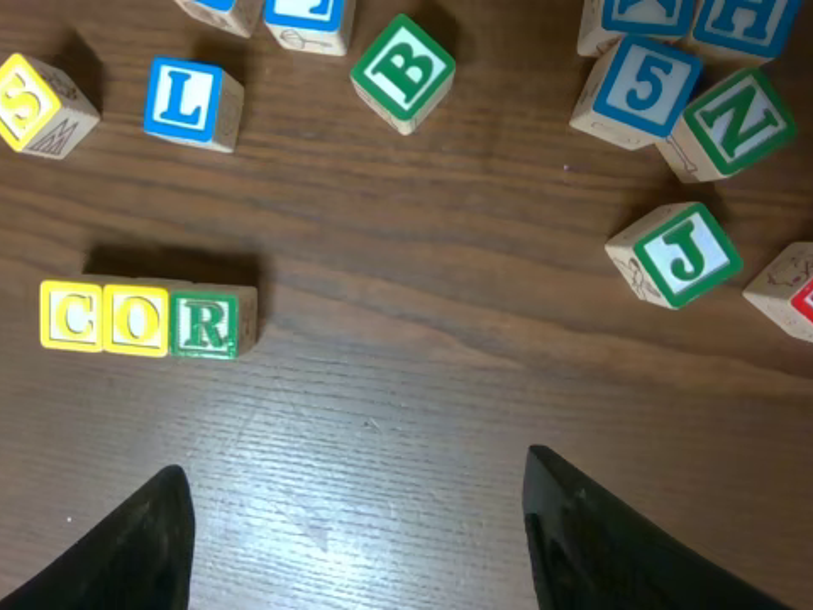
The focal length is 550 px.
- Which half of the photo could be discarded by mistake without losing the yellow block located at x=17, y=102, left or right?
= right
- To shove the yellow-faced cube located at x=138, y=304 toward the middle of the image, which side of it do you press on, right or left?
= left
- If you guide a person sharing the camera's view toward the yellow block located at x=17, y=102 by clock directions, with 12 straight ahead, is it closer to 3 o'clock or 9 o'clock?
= 9 o'clock
